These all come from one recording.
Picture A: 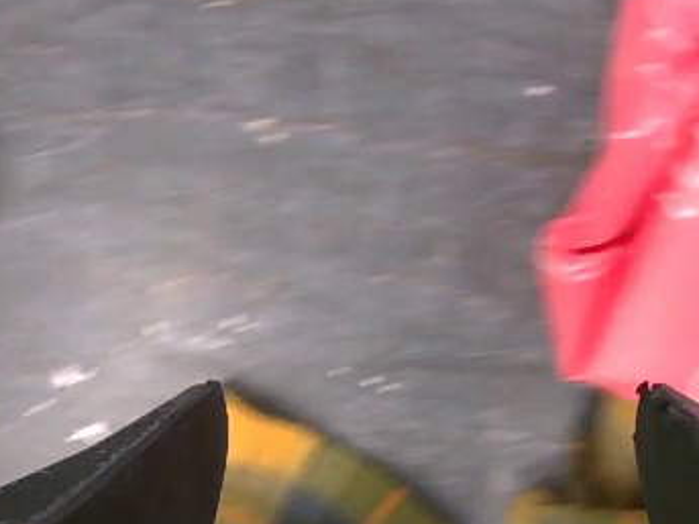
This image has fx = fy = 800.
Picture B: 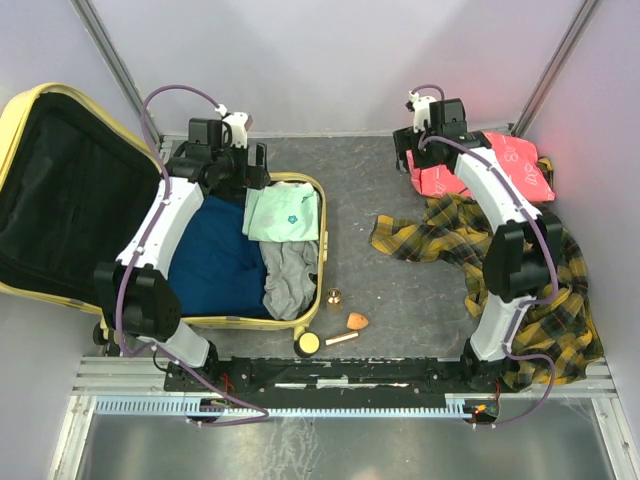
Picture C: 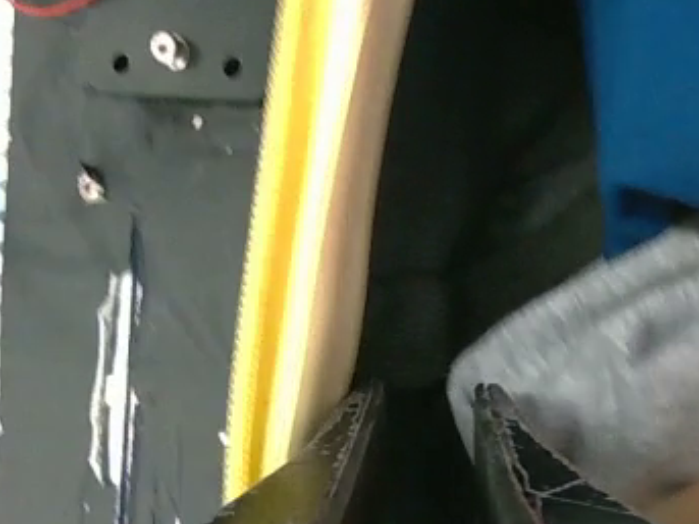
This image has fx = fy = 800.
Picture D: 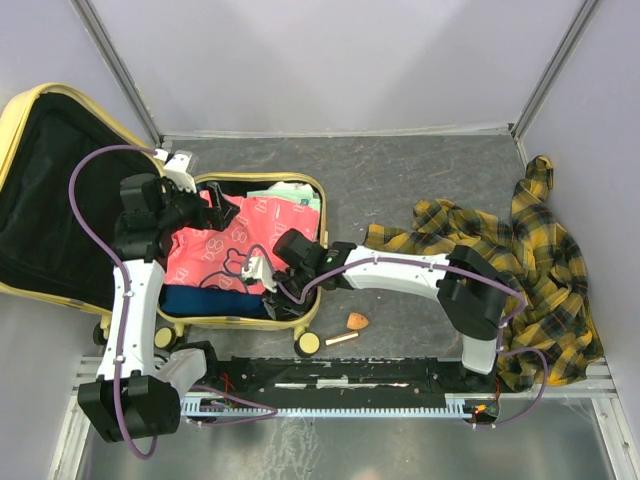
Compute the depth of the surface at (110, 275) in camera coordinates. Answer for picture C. 0.275 meters
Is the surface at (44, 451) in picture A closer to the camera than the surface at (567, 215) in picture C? Nope
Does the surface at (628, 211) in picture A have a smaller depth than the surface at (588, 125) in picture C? Nope
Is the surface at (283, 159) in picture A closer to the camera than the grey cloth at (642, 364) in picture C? Nope
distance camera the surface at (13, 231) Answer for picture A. 0.337 meters
